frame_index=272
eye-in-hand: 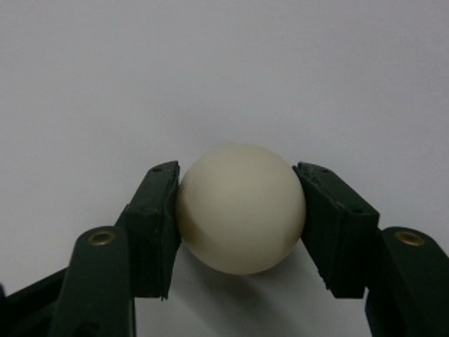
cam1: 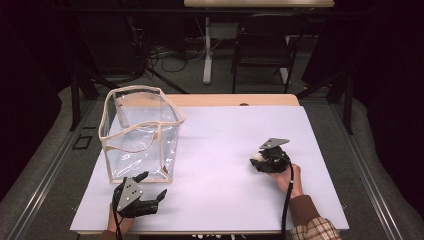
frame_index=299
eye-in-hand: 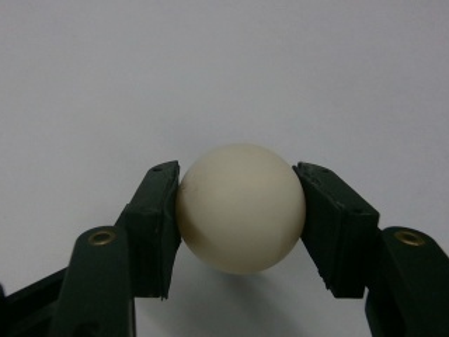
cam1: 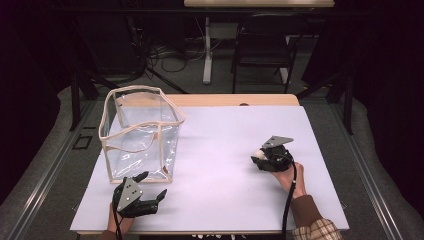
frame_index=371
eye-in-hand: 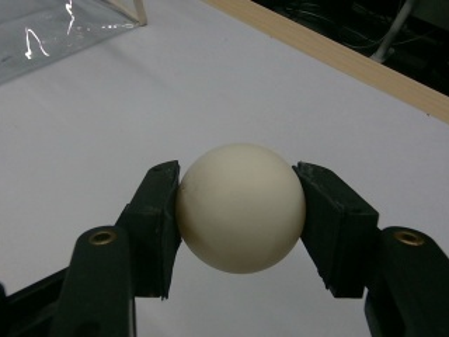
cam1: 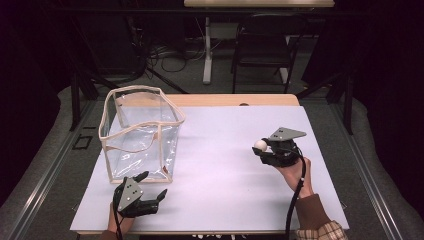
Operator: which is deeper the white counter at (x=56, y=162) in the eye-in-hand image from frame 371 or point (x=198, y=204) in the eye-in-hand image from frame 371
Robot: The white counter at (x=56, y=162) in the eye-in-hand image from frame 371
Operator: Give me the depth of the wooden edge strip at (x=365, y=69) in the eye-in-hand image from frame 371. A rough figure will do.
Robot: Approximately 404 mm
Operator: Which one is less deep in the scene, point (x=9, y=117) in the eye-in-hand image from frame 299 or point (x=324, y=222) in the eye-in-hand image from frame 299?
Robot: Point (x=324, y=222) in the eye-in-hand image from frame 299
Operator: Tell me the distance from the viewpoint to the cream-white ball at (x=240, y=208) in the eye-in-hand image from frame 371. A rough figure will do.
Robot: Approximately 80 mm
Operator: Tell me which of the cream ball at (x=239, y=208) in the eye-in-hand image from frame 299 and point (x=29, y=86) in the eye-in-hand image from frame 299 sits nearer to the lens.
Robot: The cream ball at (x=239, y=208) in the eye-in-hand image from frame 299
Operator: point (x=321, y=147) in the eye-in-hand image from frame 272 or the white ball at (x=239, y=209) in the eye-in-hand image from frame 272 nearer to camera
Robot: The white ball at (x=239, y=209) in the eye-in-hand image from frame 272
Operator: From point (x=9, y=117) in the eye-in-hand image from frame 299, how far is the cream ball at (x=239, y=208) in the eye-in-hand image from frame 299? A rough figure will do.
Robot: Approximately 148 mm
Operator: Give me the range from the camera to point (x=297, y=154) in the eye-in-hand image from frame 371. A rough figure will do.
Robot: Approximately 274 mm
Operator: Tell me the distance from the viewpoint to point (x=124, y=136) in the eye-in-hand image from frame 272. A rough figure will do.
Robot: Approximately 129 mm
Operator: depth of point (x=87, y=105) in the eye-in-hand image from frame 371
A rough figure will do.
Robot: Approximately 282 mm
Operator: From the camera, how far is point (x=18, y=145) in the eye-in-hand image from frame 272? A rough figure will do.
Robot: Approximately 124 mm
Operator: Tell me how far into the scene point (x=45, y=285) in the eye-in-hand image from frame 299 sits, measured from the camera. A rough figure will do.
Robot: Approximately 64 mm
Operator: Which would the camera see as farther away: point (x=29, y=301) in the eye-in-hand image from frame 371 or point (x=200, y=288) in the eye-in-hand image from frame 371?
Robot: Point (x=200, y=288) in the eye-in-hand image from frame 371
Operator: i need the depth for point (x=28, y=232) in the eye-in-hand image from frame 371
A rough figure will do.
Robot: Approximately 204 mm
